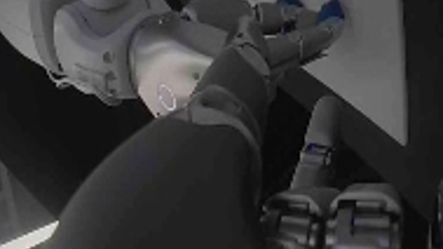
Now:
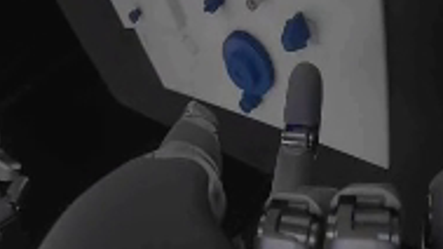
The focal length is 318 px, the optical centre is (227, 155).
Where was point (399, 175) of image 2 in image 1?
[412, 158]
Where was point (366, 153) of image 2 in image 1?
[388, 127]
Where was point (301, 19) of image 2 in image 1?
[336, 4]
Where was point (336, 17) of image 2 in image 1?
[364, 12]
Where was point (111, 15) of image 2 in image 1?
out of view
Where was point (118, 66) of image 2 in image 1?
out of view
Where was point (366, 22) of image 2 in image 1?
[387, 24]
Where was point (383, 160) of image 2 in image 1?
[401, 138]
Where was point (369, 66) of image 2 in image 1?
[389, 59]
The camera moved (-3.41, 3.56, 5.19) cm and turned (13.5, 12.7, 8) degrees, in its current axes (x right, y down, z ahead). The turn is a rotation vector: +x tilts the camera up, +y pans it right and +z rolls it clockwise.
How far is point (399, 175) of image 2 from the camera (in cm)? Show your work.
Same point in image 1: (412, 158)
Lens distortion: too large to triangulate
Estimated depth ≈ 26.6 cm
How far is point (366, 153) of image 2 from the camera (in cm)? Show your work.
Same point in image 1: (388, 127)
Lens distortion: too large to triangulate
Estimated depth ≈ 27.7 cm
